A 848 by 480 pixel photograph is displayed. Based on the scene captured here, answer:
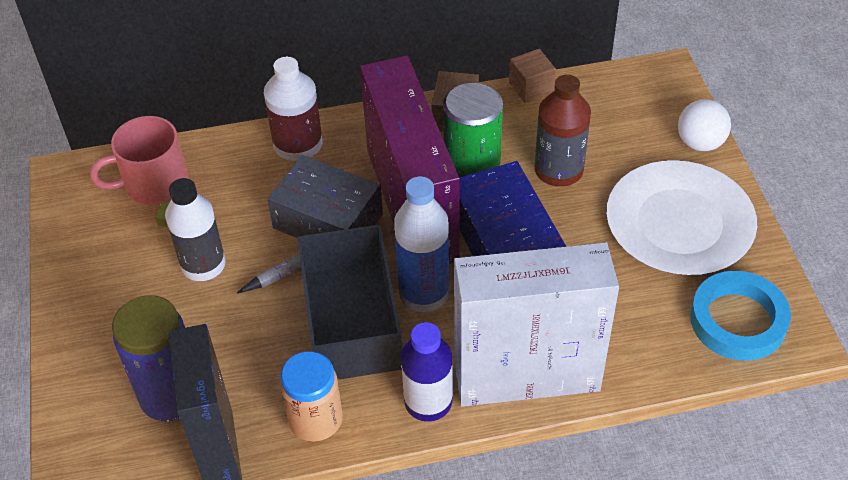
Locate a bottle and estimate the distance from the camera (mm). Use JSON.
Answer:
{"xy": [292, 111], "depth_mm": 1468}

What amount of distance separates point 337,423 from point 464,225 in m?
0.303

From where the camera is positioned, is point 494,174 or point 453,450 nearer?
point 453,450

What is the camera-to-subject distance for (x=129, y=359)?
1.201 m

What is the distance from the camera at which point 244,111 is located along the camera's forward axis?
1.967 metres

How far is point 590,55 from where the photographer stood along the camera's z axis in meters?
2.038

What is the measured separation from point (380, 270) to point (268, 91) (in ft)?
0.885

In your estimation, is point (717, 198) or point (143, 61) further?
point (143, 61)

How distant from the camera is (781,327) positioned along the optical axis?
1.330m

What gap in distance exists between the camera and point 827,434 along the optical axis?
2.074 metres

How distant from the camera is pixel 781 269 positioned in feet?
4.628

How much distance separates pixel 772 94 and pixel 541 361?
157.0cm

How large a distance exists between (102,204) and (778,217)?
1.436m

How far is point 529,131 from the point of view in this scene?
5.128 ft

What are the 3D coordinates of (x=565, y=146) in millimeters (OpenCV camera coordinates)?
(174, -115, 1442)

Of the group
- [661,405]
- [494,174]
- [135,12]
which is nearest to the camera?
[661,405]

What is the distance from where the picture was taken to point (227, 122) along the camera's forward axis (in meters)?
1.978

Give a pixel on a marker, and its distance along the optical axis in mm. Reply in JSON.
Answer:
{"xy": [273, 274], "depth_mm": 1404}

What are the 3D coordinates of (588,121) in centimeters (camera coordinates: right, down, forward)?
(20.1, -14.5, 143.2)
